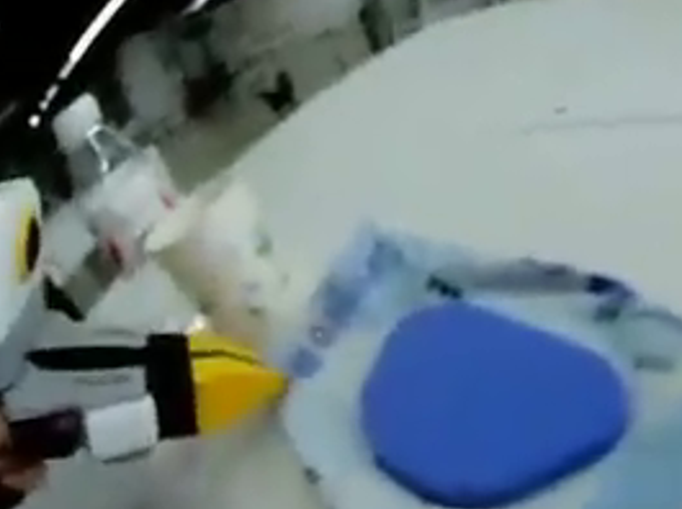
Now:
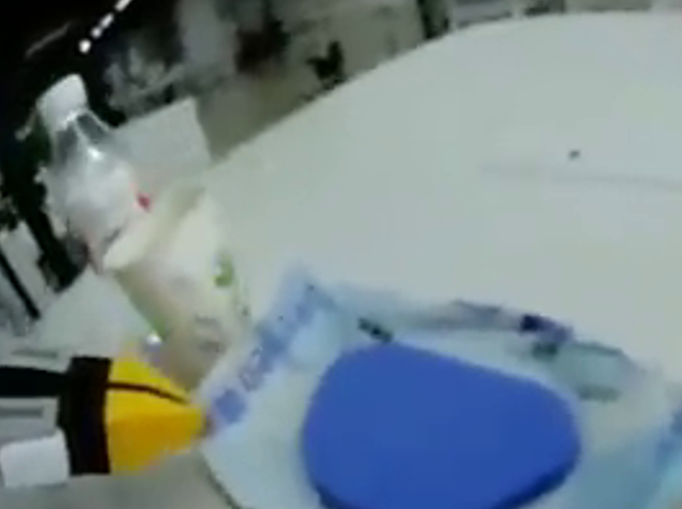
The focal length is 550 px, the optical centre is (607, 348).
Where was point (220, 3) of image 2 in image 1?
[162, 53]
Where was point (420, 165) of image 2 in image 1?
[418, 143]
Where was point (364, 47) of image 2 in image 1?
[312, 71]
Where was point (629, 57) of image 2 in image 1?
[588, 27]
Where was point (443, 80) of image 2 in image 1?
[416, 75]
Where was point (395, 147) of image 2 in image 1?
[387, 135]
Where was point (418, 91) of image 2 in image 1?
[393, 87]
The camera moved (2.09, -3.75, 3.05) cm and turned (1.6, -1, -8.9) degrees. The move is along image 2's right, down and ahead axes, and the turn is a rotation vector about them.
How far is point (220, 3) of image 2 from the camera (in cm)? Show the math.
Same point in image 1: (162, 53)
Lens distortion: too large to triangulate
Depth by eye ≈ 332.8 cm
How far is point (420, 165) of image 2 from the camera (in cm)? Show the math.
Same point in image 1: (418, 143)
Lens distortion: too large to triangulate
Depth by eye ≈ 37.5 cm
